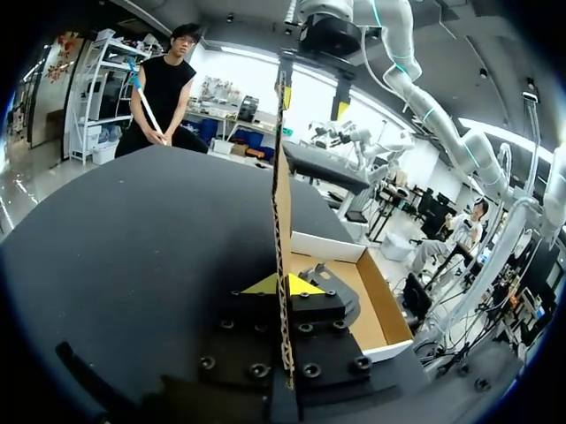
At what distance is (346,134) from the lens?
1407 millimetres

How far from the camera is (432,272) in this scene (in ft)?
6.63

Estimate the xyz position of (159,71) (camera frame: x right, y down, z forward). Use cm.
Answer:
(-78.1, -85.0, 73.3)

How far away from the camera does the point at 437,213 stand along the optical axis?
252.7cm

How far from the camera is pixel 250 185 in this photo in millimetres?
507

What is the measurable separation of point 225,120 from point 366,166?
3429 mm

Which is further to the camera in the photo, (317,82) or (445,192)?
(445,192)

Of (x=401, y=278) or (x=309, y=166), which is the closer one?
(x=309, y=166)

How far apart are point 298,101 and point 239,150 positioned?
2.00 metres

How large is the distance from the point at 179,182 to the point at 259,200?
0.20m

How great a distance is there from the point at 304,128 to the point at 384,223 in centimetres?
340.0

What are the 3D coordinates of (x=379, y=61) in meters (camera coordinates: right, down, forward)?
(2.100, -3.231, 2.763)

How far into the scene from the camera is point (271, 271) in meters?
0.25

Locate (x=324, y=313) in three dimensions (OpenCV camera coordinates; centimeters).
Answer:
(1.7, 4.6, 7.1)

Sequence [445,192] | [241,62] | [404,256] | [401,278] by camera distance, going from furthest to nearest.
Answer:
[445,192], [241,62], [404,256], [401,278]

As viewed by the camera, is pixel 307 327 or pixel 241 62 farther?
pixel 241 62

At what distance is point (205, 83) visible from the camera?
3776 mm

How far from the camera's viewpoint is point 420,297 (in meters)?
0.75

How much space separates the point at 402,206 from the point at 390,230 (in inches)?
109.50

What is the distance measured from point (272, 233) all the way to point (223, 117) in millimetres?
4347

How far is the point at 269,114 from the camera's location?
14.126ft

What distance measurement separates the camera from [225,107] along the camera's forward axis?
4.12 metres

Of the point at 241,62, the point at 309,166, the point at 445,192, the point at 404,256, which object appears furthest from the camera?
the point at 445,192
